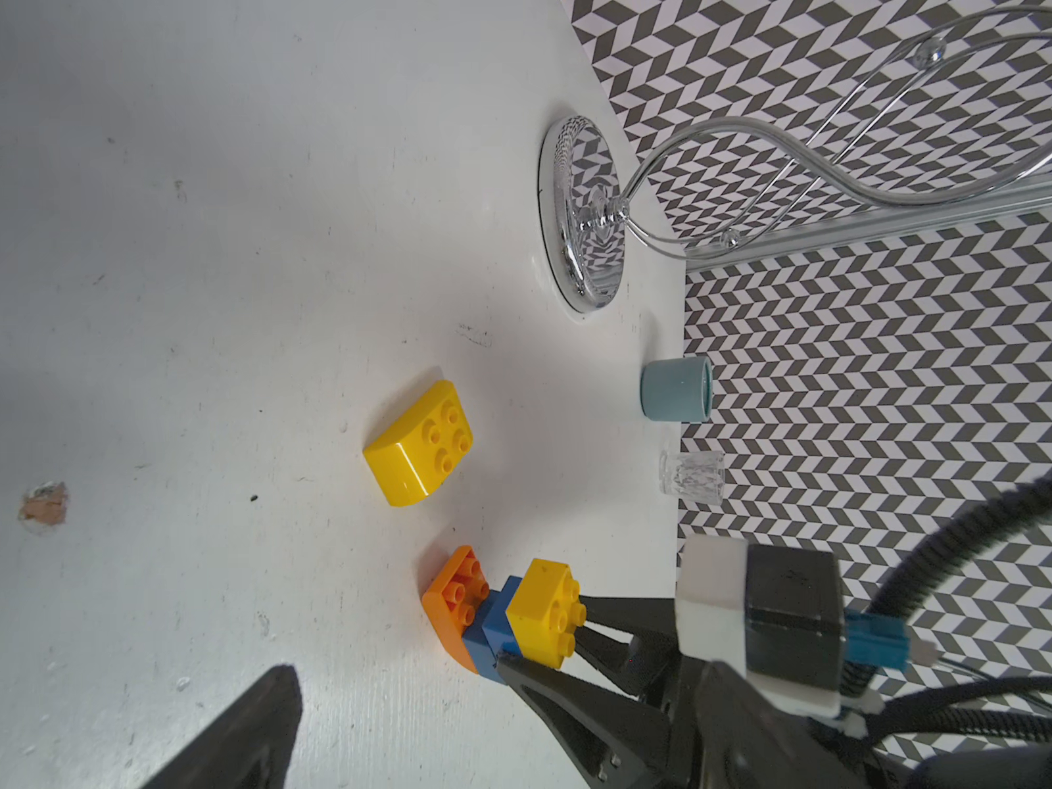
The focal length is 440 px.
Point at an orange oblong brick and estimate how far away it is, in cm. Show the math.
Location: (458, 590)
Endpoints: (421, 601), (476, 609)
Span in pixels = √((476 − 421)² + (609 − 601)²) = 56 px
Real span ≈ 3.1 cm
Depth = focal length × real span / span in pixels = 440 × 3.1 / 56 = 24.4 cm
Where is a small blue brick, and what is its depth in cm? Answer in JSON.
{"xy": [498, 631], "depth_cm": 22.6}
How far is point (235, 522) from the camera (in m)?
0.163
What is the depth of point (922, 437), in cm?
61.4
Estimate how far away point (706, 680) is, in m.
0.087
